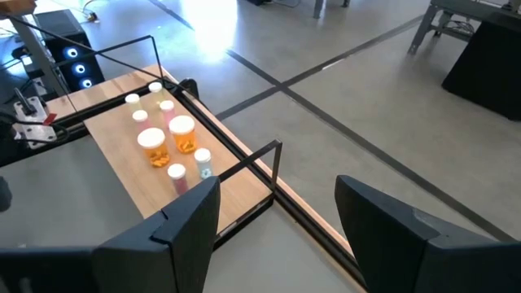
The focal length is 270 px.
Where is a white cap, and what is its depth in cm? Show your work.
Pixel: (151, 137)
Edge pixels: (137, 138), (164, 138)
Size in pixels = 164 - 137 = 27 px
True size: about 4.5 cm
Depth = focal length * true size / size in pixels = 270 * 4.5 / 27 = 45.0 cm
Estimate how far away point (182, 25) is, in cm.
294.8
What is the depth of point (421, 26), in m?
2.438
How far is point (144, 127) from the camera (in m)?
0.573
